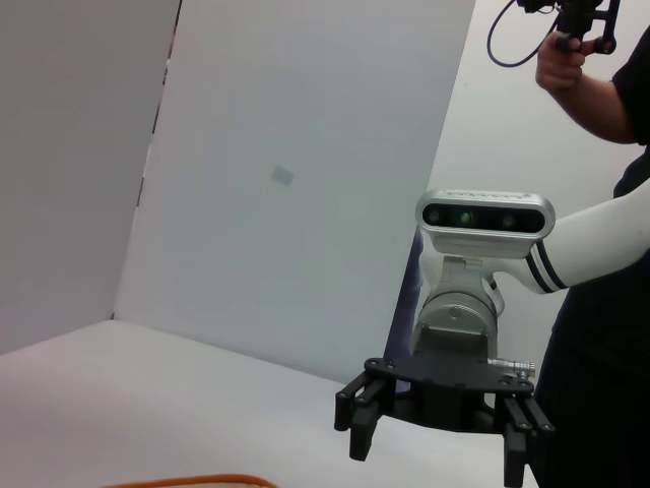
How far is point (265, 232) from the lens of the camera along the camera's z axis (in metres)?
0.880

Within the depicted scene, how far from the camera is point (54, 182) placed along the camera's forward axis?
69.1cm

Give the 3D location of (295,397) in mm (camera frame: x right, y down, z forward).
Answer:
(-29, 185, 764)

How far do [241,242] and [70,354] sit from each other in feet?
0.891

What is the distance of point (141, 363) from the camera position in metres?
0.756

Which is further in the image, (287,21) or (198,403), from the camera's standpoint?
(287,21)

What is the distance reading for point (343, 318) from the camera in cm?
87.6

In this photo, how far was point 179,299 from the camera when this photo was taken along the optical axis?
90.2 centimetres

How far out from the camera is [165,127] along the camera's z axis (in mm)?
885

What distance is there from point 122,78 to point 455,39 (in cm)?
43.6

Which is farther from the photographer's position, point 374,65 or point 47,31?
point 374,65

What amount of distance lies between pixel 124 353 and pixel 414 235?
415 mm

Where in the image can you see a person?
(599,92)

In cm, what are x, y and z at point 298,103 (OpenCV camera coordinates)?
(-2.8, -20.0, 86.1)

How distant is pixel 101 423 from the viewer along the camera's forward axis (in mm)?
577

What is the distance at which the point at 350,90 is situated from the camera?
2.794 ft

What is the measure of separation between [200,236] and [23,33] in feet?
1.225

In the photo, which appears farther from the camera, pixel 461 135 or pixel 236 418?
pixel 461 135
